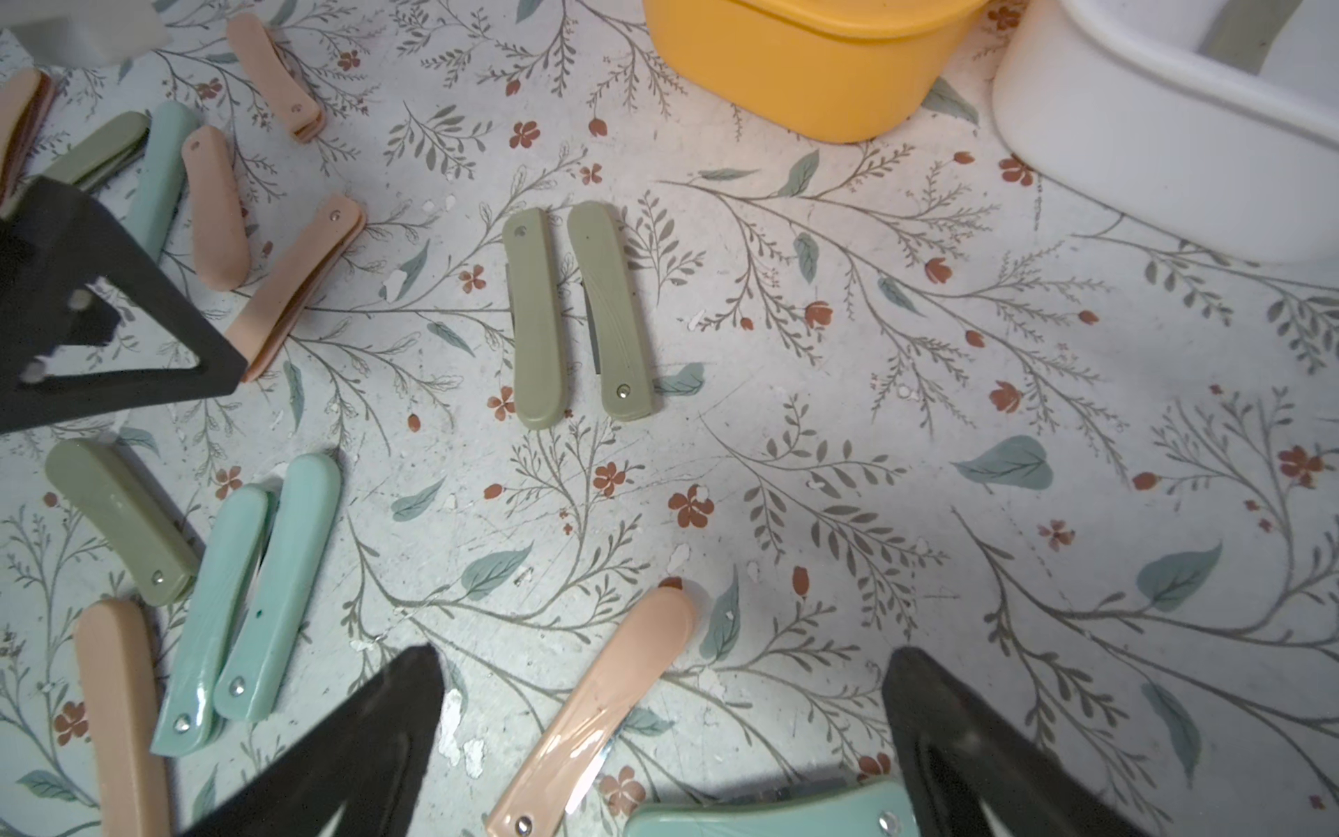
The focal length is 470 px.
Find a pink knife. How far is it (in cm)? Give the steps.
Position in the image: (602, 709)
Endpoints: (567, 700), (615, 732)
Span in the image = sqrt((615 - 567)^2 + (732 - 700)^2) = 58 px
Actual span: about 2.0 cm
Distance from the camera = focal length * actual span / span in the image = 470 * 2.0 / 58 = 16.2 cm
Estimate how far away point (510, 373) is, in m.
0.22
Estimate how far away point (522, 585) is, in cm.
19.4
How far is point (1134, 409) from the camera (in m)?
0.18
